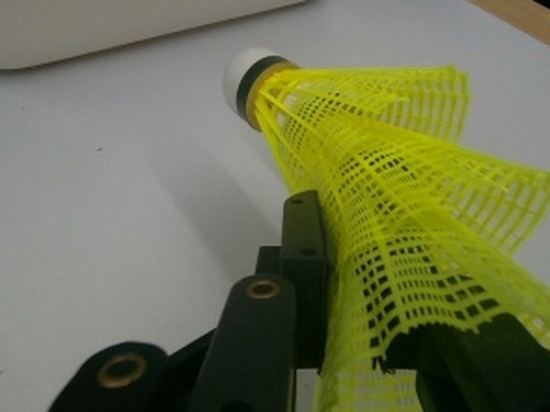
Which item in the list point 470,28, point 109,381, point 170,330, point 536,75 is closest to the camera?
point 109,381

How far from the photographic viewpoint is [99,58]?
0.813 ft

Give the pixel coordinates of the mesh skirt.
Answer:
(414, 219)

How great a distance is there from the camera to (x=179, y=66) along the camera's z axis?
246mm

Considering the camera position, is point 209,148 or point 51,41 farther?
point 51,41

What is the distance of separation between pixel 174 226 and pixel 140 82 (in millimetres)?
103

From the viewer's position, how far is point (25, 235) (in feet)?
0.571

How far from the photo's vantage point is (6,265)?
0.166m

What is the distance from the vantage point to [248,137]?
0.692 ft

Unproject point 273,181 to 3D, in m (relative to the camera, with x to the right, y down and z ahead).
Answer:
(0.000, -0.012, 0.193)

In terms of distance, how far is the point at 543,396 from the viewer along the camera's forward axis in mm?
47

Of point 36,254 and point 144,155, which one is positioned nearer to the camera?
point 36,254

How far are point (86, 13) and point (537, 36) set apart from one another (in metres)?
0.328

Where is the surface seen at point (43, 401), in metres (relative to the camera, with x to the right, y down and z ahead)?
(-0.074, 0.063, 0.137)

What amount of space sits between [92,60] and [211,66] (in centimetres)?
7.0

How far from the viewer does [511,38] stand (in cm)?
27.8

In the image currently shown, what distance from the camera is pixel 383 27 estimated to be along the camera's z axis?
281 millimetres

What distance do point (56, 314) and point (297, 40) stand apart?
8.27 inches
